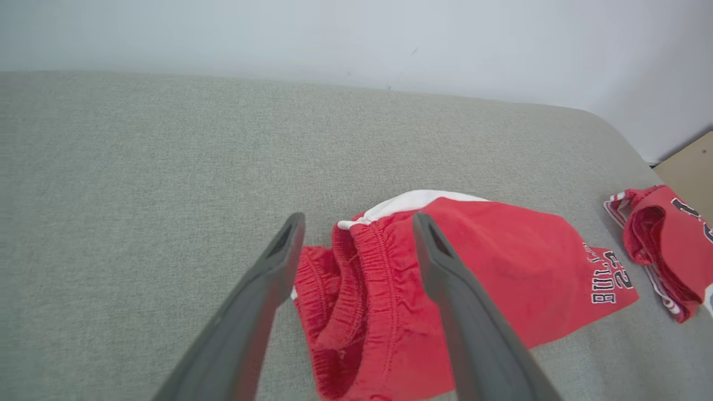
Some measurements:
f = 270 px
From this vantage point, how far off is the shorts seen at (501,267)? 17.2 centimetres
Give me the range from the camera to the spot at (645,67). 62.3 centimetres
Depth reading at the spot at (106,169)? 22.8 centimetres
How much depth separates the spot at (351,355) from the spot at (569,27)? 35.0 centimetres
Compute the norm of the vector from the shorts seen at (501,267) to the spot at (650,226). 27.8 centimetres
Checking: how far is the spot at (55,169) from my camera right now? 22.2 centimetres
